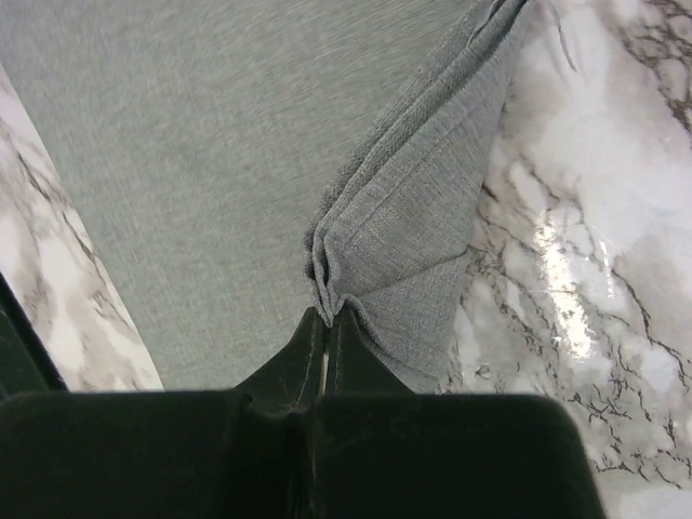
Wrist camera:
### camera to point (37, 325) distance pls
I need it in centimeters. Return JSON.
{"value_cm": 28.3}

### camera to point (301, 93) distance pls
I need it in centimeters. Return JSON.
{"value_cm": 18.6}

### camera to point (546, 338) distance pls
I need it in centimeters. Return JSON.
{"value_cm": 18.9}

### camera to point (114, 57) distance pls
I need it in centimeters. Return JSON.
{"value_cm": 20.6}

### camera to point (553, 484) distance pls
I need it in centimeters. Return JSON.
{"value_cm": 2.9}

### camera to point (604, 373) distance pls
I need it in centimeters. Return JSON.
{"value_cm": 18.6}

